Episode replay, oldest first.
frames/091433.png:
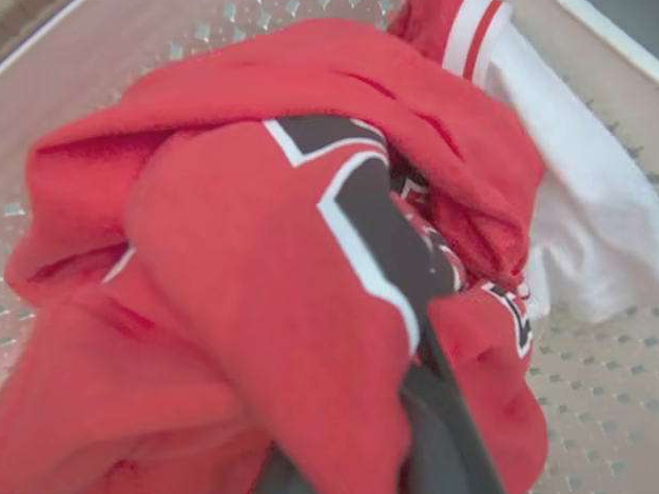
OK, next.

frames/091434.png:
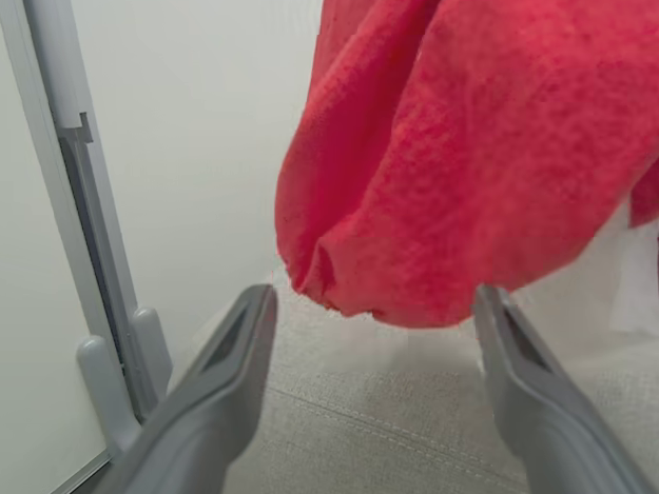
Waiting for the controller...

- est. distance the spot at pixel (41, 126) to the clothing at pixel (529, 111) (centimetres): 58.0
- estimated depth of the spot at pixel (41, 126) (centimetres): 58.4
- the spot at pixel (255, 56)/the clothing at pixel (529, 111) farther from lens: spot at pixel (255, 56)
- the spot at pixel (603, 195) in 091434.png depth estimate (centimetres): 12.6
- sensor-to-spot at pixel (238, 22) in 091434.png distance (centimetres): 78.0
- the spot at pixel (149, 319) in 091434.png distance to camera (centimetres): 74.5
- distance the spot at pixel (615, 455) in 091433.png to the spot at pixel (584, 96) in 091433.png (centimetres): 13.0
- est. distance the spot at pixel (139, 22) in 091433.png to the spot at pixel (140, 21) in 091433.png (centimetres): 0.1
